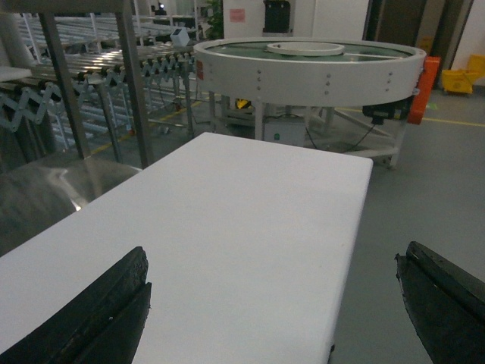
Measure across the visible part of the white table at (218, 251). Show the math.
Actual size ≈ 52.0 cm
Edges: (34, 237), (349, 262)
Size in pixels = √((349 − 34)² + (262 − 237)²) = 316 px
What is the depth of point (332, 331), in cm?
36.8
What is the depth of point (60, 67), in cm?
119.8
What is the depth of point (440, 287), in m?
0.083
